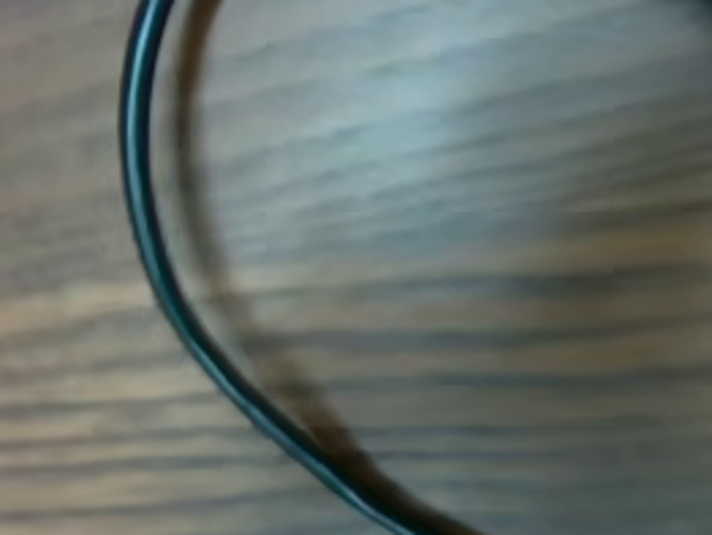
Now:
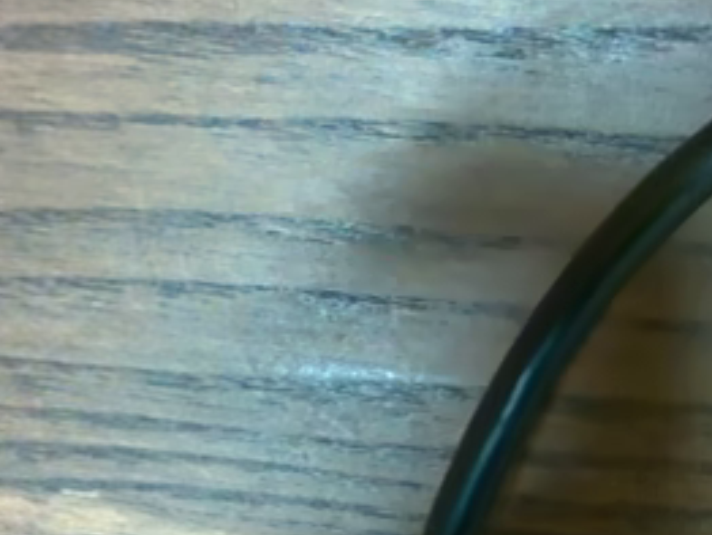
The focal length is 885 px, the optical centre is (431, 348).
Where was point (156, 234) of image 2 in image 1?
[68, 114]
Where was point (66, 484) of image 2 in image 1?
[68, 282]
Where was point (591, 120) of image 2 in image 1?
out of view
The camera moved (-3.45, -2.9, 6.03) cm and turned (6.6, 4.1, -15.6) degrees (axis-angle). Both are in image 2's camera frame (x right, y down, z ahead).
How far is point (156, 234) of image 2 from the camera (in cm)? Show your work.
Same point in image 1: (68, 114)
Lens distortion: small
Without the rotation = (68, 114) rotated by (-6.6, -4.1, 15.6) degrees = (68, 117)
Parallax in y = 117 − 234 = -117 px
Pixels from centre = 117 − 348 = -231 px
Depth = (focal length × move down − pixels from centre × move ahead) / parallax = (885 × (-2.9) − (-231) × 6.03) / (-117) = (-2566.5 − (-1392.93)) / (-117) = -1173.57 / (-117) = 10.0 cm
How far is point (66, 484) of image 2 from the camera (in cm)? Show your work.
Same point in image 1: (68, 282)
Lens distortion: small
Without the rotation = (68, 282) rotated by (-6.6, -4.1, 15.6) degrees = (14, 276)
Parallax in y = 276 − 484 = -208 px
Pixels from centre = 276 − 348 = -72 px
Depth = (focal length × move down − pixels from centre × move ahead) / parallax = (885 × (-2.9) − (-72) × 6.03) / (-208) = (-2566.5 − (-434.16)) / (-208) = -2132.34 / (-208) = 10.3 cm
